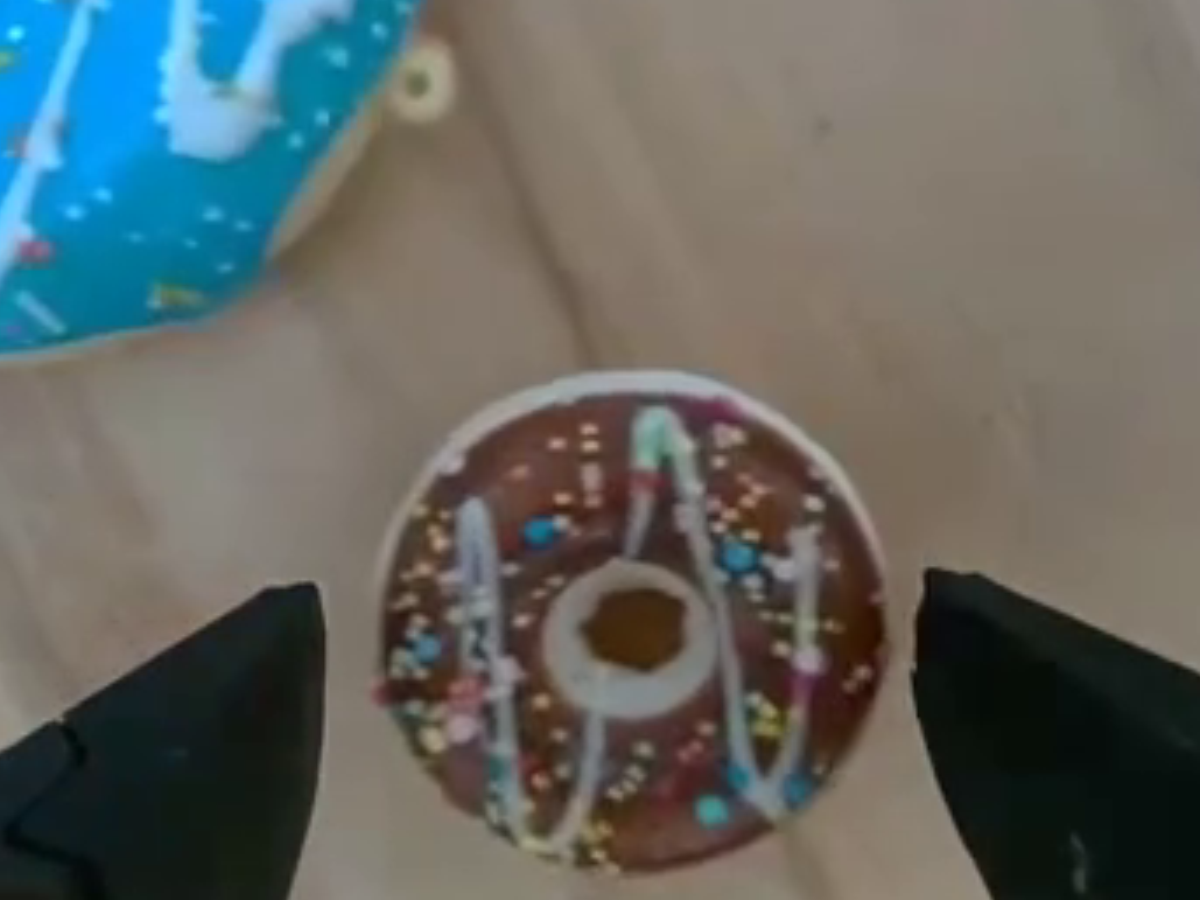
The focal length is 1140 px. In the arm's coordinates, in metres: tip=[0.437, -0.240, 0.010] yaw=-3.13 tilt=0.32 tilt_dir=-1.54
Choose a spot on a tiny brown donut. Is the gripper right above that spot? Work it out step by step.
Tiny brown donut: at (631, 569)
Spot straight below the gripper: (608, 599)
Error right in the picture ~ 0.002 m
Error up in the picture ~ 0.003 m
Picture right, in the arm's axes = (cos(yaw), sin(yaw)) = (cos(-3.13), sin(-3.13)) = (-1.000, -0.012)
Picture up, in the arm's axes = (-sin(yaw), cos(yaw)) = (0.012, -1.000)
Move = error right * picture right + error up * picture up = 0.002 * (-1.000, -0.012) + 0.003 * (0.012, -1.000) = (-0.002, -0.003) m
Target = tip + move = (0.437, -0.240) + (-0.002, -0.003) = (0.435, -0.243) m
Distance to move = sqrt((-0.002)**2 + (-0.003)**2) = 0.004 m
Lined up (within 0.02 m)? 0.004 < 0.02, so yes
